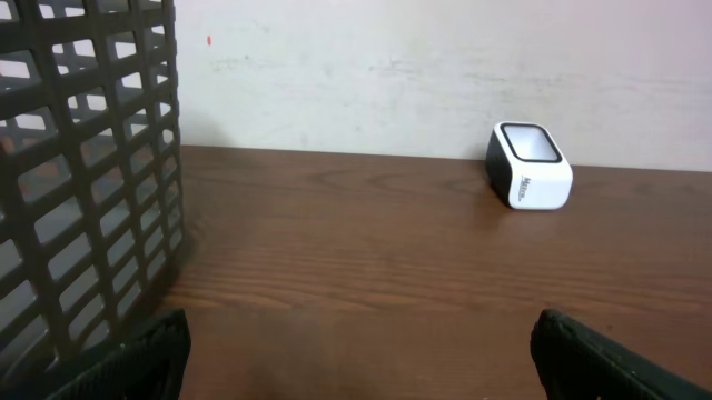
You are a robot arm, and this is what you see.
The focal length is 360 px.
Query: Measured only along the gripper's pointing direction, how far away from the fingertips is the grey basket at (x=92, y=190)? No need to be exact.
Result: 10 cm
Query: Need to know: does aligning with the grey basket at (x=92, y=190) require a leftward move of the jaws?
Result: yep
